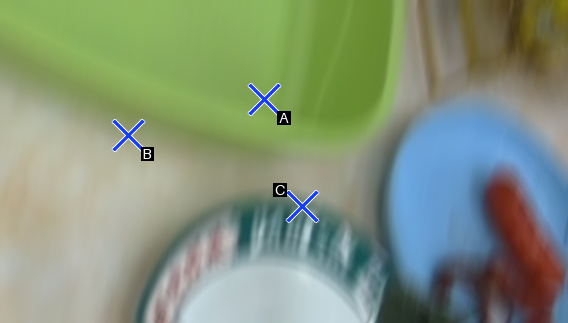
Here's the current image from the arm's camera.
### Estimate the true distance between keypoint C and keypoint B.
11.4 cm

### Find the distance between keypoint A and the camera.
46.3 cm

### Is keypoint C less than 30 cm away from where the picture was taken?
no

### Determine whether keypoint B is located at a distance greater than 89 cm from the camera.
no

